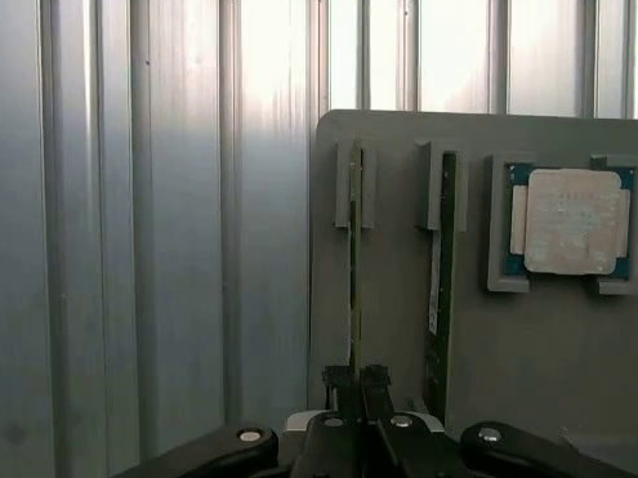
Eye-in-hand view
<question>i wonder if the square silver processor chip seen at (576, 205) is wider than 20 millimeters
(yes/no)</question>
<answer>yes</answer>
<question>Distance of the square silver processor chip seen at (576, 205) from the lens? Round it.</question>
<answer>Its depth is about 21 centimeters.</answer>
